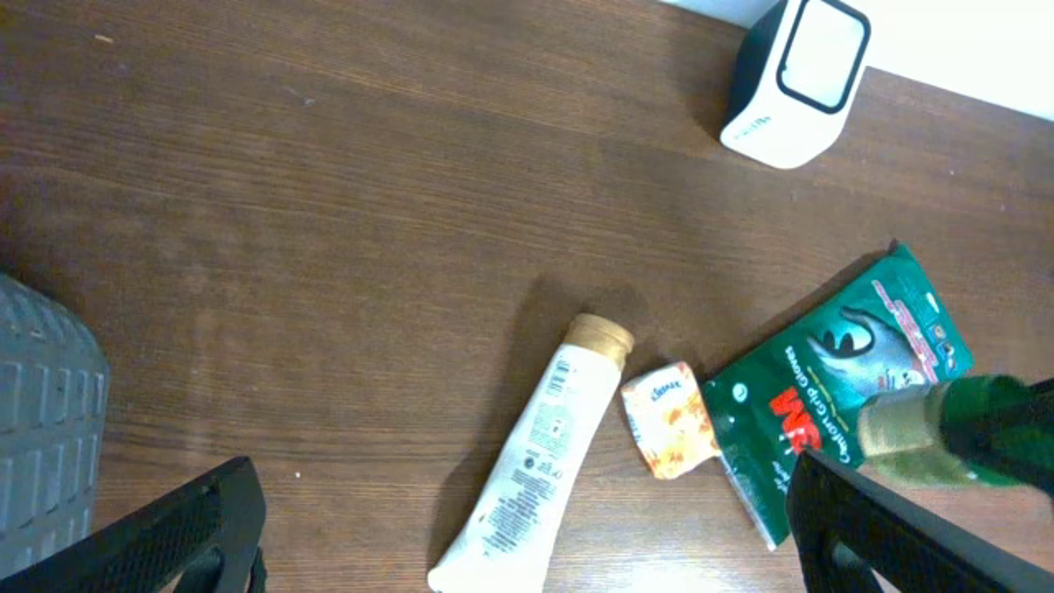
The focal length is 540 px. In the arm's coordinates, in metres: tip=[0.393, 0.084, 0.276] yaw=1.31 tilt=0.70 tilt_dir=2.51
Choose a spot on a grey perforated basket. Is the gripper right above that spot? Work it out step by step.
Grey perforated basket: pixel (53, 363)
Where the gripper would land: (402, 422)
Offset right in the picture ≈ -0.153 m
Offset up in the picture ≈ 0.029 m
Picture right, in the arm's axes = (cos(yaw), sin(yaw)) = (cos(1.31), sin(1.31)) = (0.258, 0.966)
Picture up, in the arm's axes = (-sin(yaw), cos(yaw)) = (-0.966, 0.258)
Move = offset right × picture right + offset up × picture up = -0.153 × (0.258, 0.966) + 0.029 × (-0.966, 0.258) = (-0.067, -0.140) m
New position = tip + move = (0.393, 0.084) + (-0.067, -0.140) = (0.326, -0.056) m
Length of the move = √((-0.067)² + (-0.140)²) = 0.155 m
Lined up (within 0.02 m)? 0.155 ≥ 0.02, so no
